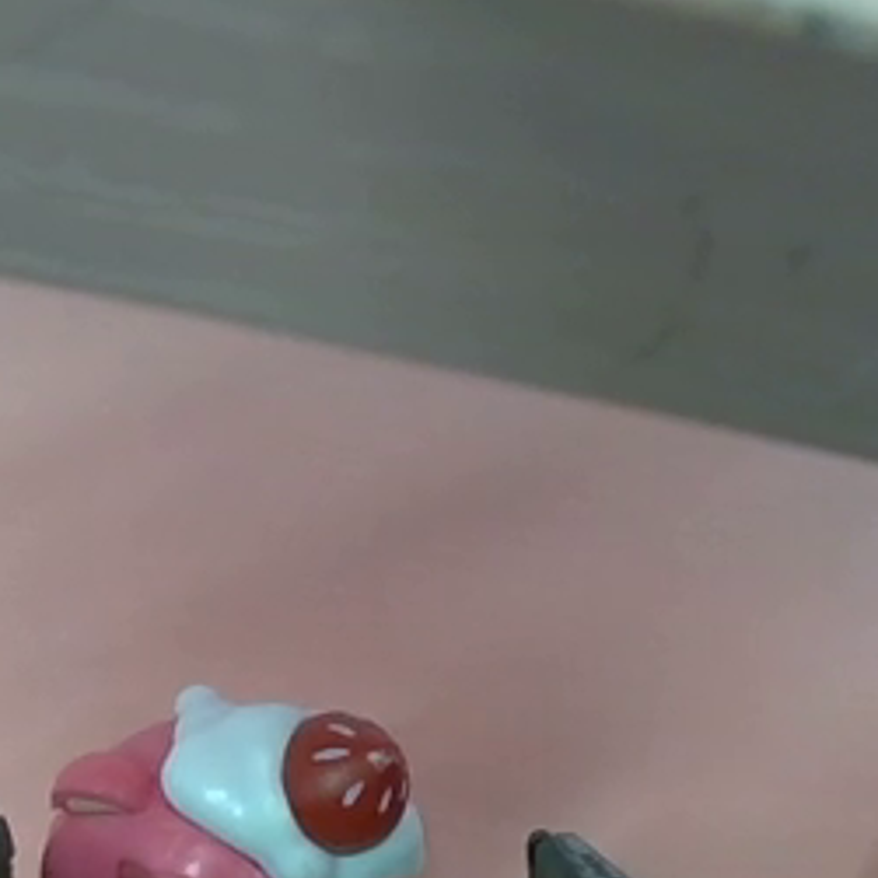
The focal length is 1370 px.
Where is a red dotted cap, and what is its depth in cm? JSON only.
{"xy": [344, 778], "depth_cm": 12.4}
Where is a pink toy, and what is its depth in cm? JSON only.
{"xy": [229, 851], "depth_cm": 12.5}
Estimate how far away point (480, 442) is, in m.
0.219
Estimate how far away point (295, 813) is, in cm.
12.4
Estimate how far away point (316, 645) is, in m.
0.200
